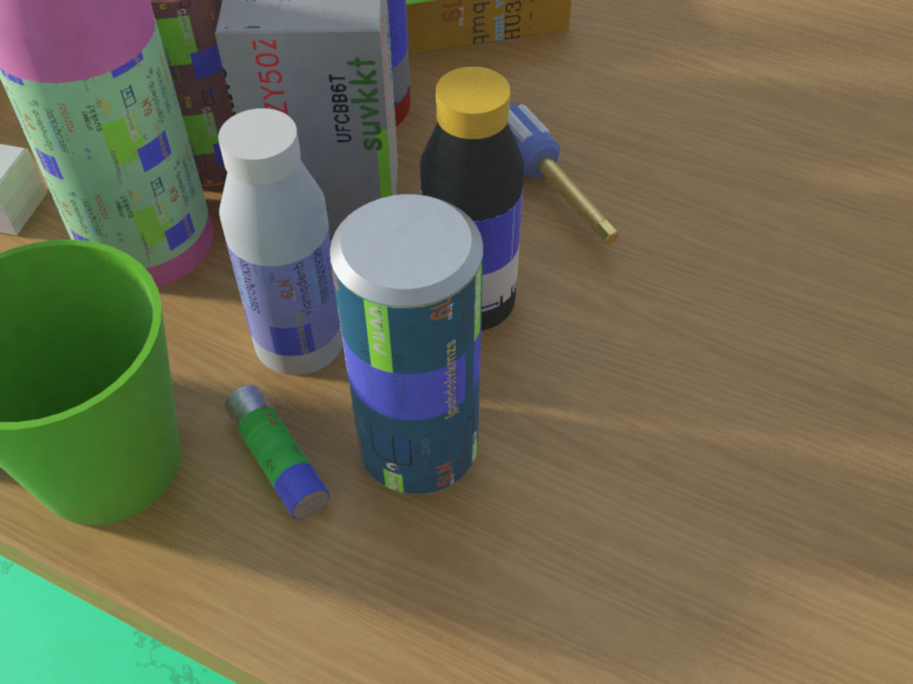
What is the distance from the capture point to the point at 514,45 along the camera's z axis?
24.91 inches

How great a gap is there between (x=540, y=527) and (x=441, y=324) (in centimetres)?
12.5

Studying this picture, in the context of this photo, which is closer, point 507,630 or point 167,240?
point 507,630

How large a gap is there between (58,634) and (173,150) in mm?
990

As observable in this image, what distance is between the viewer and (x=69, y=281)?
40.9 centimetres

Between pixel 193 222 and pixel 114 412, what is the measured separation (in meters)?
0.163

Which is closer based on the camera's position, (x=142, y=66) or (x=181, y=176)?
(x=142, y=66)

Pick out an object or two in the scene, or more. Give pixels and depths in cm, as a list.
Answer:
- box [320,88]: 45.3 cm
- battery [276,451]: 42.6 cm

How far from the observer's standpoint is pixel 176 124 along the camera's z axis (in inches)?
18.17

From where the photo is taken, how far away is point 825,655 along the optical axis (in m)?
0.390

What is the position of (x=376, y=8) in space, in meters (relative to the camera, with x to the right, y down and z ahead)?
(-0.035, -0.147, 0.439)

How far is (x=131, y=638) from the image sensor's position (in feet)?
4.123

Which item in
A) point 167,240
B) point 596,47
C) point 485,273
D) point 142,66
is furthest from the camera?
point 596,47

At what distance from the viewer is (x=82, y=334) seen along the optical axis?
429mm

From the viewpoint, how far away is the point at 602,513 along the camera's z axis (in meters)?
0.428

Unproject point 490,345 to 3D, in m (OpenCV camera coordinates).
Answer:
(0.017, 0.002, 0.485)

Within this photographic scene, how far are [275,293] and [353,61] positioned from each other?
10.9 centimetres

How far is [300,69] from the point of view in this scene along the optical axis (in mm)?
445
